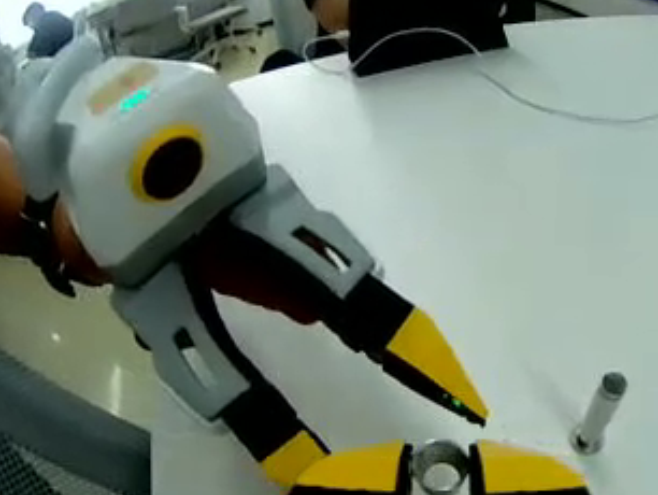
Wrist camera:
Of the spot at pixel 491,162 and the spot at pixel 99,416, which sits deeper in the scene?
The spot at pixel 491,162

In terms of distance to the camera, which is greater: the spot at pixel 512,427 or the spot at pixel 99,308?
The spot at pixel 99,308

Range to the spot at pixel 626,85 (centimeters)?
43.3 centimeters

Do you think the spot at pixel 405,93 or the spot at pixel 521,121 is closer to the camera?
The spot at pixel 521,121

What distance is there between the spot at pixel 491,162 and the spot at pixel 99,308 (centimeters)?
179.2 centimeters

